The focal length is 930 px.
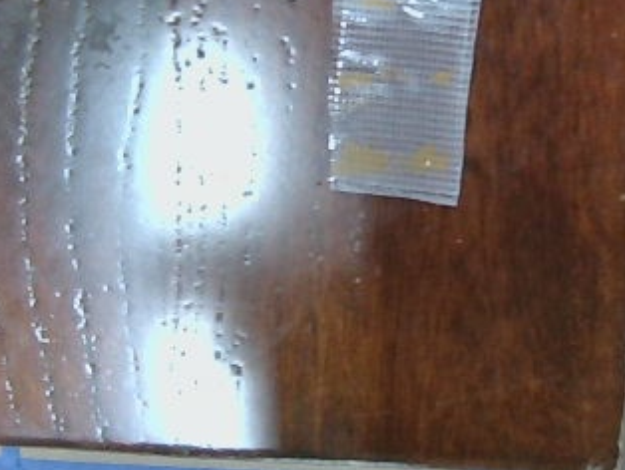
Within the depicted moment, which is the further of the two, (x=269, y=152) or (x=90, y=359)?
(x=90, y=359)

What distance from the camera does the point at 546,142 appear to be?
208 mm

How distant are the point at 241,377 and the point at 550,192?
0.289 feet

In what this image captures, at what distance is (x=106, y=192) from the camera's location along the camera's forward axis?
0.23m

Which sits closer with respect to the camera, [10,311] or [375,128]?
[375,128]

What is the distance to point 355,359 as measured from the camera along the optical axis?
0.752 ft

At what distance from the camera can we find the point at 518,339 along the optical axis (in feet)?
0.73

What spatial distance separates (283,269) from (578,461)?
0.285 feet

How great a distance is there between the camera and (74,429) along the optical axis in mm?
247

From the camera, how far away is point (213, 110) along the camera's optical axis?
219 millimetres

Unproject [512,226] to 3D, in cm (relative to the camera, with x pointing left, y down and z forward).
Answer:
(-4.7, -0.2, 21.4)

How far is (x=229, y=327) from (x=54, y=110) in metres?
0.07

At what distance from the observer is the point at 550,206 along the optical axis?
0.21 meters

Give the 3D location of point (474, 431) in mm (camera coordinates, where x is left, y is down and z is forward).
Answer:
(-40, 49, 229)

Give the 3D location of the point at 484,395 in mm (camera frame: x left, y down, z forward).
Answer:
(-42, 39, 226)

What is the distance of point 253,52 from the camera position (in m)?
0.21

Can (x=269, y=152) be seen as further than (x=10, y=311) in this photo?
No

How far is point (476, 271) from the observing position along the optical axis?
219 millimetres

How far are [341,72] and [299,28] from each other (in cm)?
1.3

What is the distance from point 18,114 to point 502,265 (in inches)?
4.63
